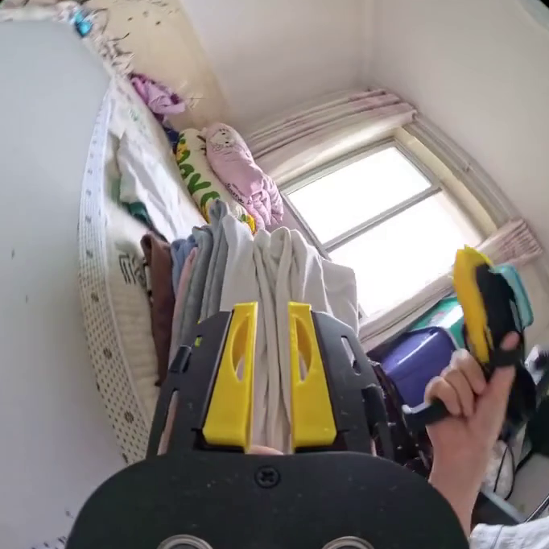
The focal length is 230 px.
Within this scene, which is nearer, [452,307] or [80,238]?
[80,238]

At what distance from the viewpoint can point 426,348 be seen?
0.857 meters

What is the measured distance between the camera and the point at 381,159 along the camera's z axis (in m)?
2.203

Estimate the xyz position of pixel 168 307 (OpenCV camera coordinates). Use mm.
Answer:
(-157, 46, 310)

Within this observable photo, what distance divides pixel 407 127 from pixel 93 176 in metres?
2.922

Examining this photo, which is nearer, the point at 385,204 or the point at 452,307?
the point at 452,307

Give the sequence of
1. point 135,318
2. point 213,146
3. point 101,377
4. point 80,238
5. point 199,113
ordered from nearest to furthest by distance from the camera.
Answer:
point 101,377 → point 80,238 → point 135,318 → point 213,146 → point 199,113

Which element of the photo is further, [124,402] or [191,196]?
[191,196]

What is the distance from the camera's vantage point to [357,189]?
2120 millimetres

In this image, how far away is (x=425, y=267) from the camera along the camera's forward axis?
1.750 m

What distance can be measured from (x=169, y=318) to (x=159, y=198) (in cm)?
33.6

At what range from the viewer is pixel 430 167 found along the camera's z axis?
79.33 inches

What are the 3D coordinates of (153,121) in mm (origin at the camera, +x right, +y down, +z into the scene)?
(-825, -1081, 1242)

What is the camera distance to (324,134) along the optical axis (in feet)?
6.500

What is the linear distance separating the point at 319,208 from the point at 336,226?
254mm

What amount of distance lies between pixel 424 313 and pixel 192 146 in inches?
76.12

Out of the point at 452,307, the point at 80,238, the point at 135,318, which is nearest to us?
the point at 80,238

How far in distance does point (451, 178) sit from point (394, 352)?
1.984 metres

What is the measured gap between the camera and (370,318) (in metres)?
1.391

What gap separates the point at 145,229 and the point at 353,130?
2.323 meters

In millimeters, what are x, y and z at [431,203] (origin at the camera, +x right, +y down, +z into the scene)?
(1580, -762, 1931)

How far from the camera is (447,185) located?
191.8 centimetres

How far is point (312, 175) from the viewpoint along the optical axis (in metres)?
2.216
